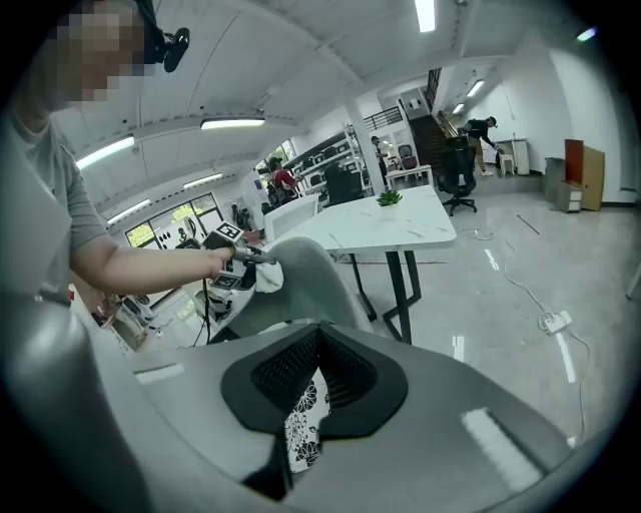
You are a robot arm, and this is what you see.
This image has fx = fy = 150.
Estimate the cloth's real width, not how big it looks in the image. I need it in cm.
7.6cm
